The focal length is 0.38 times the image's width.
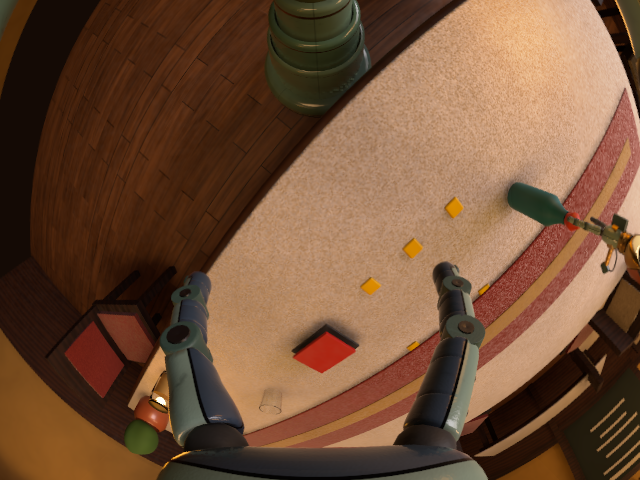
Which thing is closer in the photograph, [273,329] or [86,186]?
[273,329]

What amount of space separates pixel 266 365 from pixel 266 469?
0.763m

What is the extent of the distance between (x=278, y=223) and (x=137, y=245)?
1.487 m

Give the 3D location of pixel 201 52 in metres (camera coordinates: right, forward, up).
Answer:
(-0.632, 0.933, 1.000)

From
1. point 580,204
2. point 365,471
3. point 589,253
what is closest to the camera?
point 365,471

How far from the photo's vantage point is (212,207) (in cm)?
128.3

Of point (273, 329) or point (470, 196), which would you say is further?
point (273, 329)

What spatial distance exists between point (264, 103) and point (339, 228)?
92.1 cm

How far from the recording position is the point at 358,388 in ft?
2.319

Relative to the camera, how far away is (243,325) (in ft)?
2.004

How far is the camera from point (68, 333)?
0.761m

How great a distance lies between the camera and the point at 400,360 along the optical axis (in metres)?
0.649

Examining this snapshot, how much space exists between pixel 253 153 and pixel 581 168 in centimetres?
137.4

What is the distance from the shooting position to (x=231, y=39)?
91.5 centimetres

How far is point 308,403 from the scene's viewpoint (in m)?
0.770

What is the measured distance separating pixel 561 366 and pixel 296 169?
4.344 metres

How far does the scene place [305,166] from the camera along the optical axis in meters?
0.450

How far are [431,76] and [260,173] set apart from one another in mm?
991

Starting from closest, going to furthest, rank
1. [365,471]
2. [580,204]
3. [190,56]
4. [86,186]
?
[365,471], [580,204], [190,56], [86,186]

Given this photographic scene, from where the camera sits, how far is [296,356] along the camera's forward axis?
58.5cm

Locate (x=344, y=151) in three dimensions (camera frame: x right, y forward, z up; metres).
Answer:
(0.046, 0.438, 0.166)

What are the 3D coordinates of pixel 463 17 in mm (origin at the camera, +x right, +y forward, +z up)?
(306, 303, 474)

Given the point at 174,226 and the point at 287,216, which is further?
the point at 174,226
